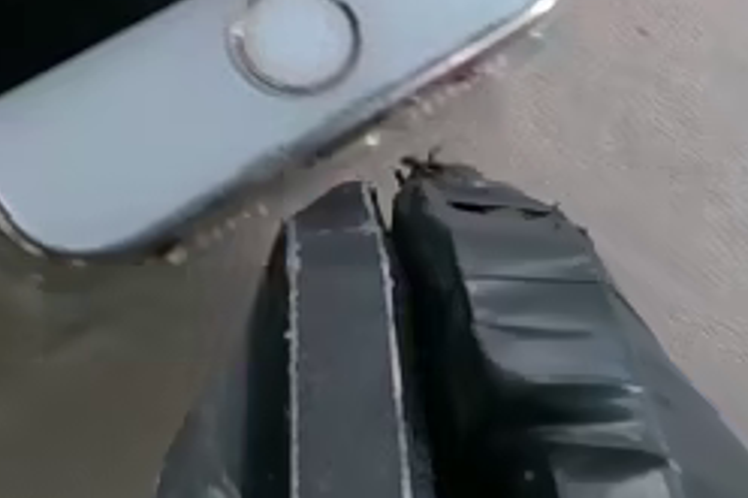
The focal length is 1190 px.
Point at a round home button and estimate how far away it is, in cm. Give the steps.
Pixel: (294, 37)
Opposite edges: (246, 6), (349, 74)
Apparent size = √((349 - 246)² + (74 - 6)²) = 123 px
Real size ≈ 1.1 cm
Depth = focal length × real size / apparent size = 1190 × 1.1 / 123 = 10.6 cm
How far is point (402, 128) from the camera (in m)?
0.11
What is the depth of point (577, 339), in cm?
6.9
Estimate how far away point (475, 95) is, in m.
0.11
